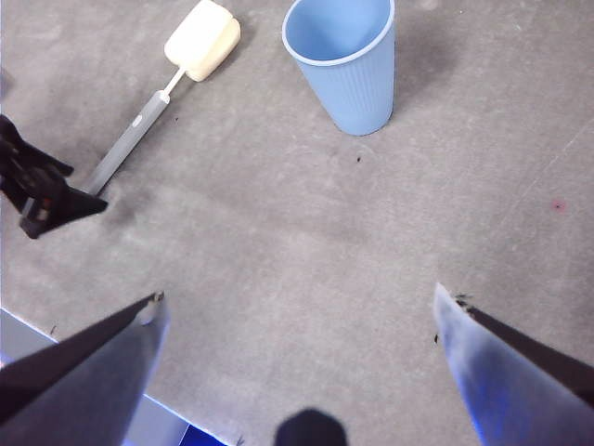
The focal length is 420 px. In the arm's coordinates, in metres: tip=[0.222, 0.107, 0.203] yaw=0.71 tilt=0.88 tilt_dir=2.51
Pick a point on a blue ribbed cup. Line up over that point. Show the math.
Blue ribbed cup: at (341, 41)
Where the gripper would land: (372, 380)
Gap right in the image ≈ -0.001 m
Gap up in the image ≈ 0.261 m
Image right, in the arm's axes = (cos(yaw), sin(yaw)) = (cos(0.71), sin(0.71)) = (0.758, 0.652)
Image up, in the arm's axes = (-sin(yaw), cos(yaw)) = (-0.652, 0.758)
Move = gap right × image right + gap up × image up = -0.001 × (0.758, 0.652) + 0.261 × (-0.652, 0.758) = (-0.171, 0.197) m
Target = tip + move = (0.222, 0.107) + (-0.171, 0.197) = (0.051, 0.304) m
Length of the move = √((-0.171)² + 0.197²) = 0.261 m
Lined up already (within 0.02 m)? 0.261 ≥ 0.02, so no
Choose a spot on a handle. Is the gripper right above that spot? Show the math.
Handle: at (158, 102)
Where the gripper would land: (372, 380)
Gap right in the image ≈ -0.211 m
Gap up in the image ≈ 0.288 m
Image right, in the arm's axes = (cos(yaw), sin(yaw)) = (cos(0.71), sin(0.71)) = (0.758, 0.652)
Image up, in the arm's axes = (-sin(yaw), cos(yaw)) = (-0.652, 0.758)
Move = gap right × image right + gap up × image up = -0.211 × (0.758, 0.652) + 0.288 × (-0.652, 0.758) = (-0.348, 0.081) m
Target = tip + move = (0.222, 0.107) + (-0.348, 0.081) = (-0.126, 0.188) m
Length of the move = √((-0.348)² + 0.081²) = 0.357 m
Lined up (within 0.02 m)? 0.357 ≥ 0.02, so no
